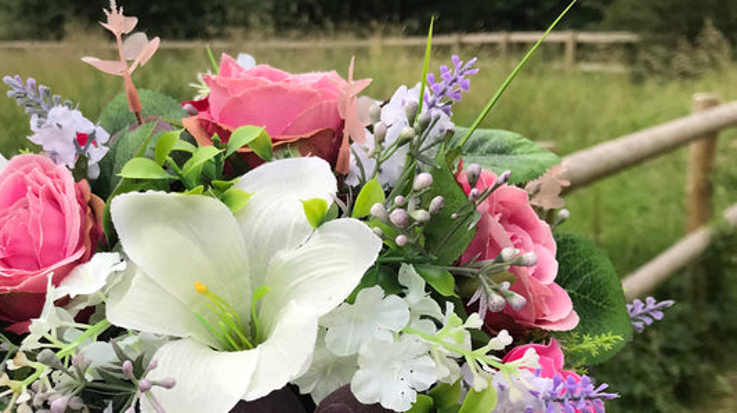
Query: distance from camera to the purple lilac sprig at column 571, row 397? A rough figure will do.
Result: 54cm
